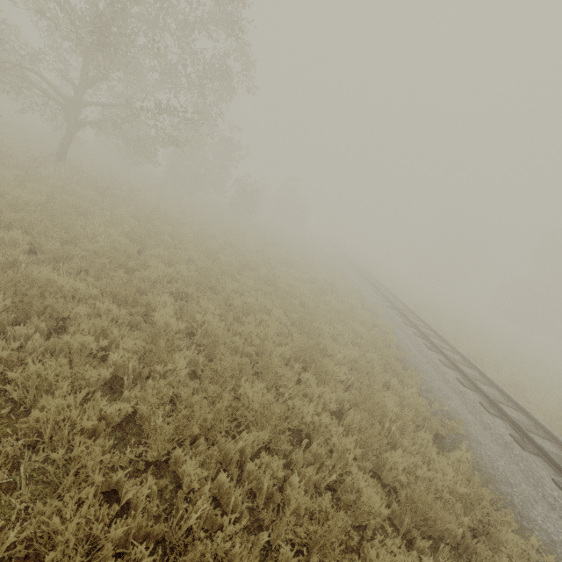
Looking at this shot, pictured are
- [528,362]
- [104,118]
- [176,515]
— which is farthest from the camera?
[528,362]

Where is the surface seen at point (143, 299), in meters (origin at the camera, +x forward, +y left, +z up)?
(5.82, 2.84, -0.37)

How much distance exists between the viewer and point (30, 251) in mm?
6512

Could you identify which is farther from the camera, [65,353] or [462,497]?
[462,497]

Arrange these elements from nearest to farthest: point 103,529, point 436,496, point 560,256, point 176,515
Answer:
point 103,529 < point 176,515 < point 436,496 < point 560,256

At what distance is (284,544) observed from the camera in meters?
2.93

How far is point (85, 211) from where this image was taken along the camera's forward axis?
9617 mm

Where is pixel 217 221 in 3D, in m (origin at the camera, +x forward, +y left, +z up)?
(18.12, 4.11, 3.82)

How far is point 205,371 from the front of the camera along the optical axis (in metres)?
4.85

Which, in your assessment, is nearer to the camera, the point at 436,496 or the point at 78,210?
the point at 436,496

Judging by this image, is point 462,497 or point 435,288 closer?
point 462,497

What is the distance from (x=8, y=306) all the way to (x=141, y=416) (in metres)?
2.62

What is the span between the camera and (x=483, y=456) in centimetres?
604

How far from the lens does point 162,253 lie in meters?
8.47

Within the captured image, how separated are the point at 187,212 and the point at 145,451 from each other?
15.0 m

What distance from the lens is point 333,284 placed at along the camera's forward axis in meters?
15.6

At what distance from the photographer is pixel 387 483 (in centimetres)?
470

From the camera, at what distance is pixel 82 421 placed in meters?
3.04

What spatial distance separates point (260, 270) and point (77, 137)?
19309 mm

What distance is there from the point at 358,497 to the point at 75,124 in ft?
58.7
